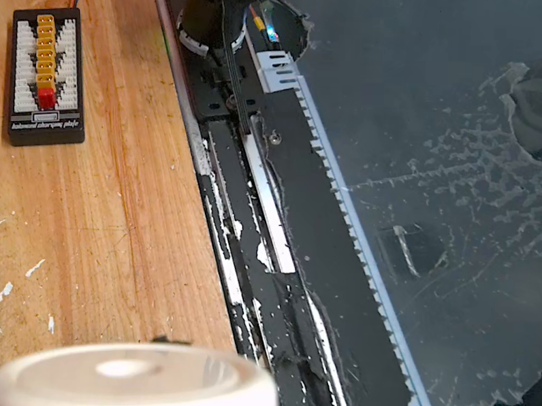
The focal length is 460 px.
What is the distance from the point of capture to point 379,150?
1.566ft

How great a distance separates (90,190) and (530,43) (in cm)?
49.5

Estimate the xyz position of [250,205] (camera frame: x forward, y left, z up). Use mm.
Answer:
(415, 21, -2)

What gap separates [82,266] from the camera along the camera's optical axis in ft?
1.118

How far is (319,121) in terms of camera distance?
1.559 ft

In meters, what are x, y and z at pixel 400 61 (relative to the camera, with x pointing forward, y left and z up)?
(0.538, -0.122, 0.136)

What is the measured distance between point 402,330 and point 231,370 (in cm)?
34.7

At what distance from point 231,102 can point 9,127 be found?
8.14 inches

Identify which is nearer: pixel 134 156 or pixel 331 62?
pixel 134 156

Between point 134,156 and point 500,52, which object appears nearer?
point 134,156

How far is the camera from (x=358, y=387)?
1.212ft

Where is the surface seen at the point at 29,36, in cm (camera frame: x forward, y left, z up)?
(40.5, 23.1, 15.5)

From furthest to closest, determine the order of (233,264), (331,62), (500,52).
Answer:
1. (500,52)
2. (331,62)
3. (233,264)

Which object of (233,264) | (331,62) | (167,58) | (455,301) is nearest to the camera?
(233,264)

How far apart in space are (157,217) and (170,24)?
21.5 cm

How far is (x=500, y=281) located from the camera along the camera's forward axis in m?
0.449

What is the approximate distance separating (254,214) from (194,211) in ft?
0.176

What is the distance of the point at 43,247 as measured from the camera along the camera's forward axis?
0.338 meters

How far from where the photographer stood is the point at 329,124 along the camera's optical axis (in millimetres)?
476

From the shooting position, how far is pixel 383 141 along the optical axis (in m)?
0.484

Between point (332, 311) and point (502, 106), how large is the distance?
0.284 meters

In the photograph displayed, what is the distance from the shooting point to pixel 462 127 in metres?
0.518

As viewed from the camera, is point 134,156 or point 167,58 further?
point 167,58
